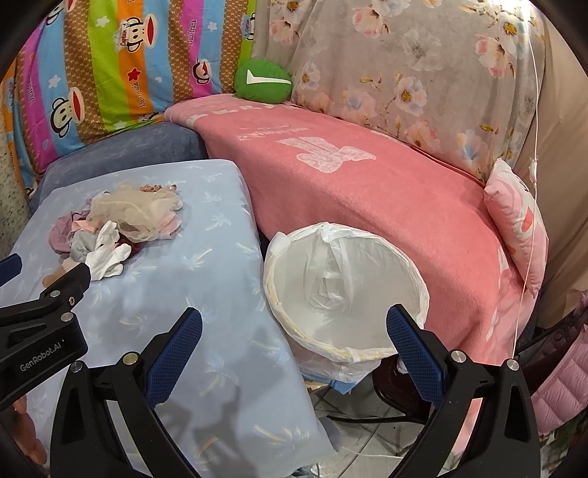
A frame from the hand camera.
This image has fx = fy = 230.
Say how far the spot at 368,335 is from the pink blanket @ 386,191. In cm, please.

32cm

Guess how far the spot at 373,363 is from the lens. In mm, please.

265mm

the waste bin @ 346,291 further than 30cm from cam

yes

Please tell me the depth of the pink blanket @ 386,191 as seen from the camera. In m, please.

0.49m

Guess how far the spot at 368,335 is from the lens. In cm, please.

44cm

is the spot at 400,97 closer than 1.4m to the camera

yes

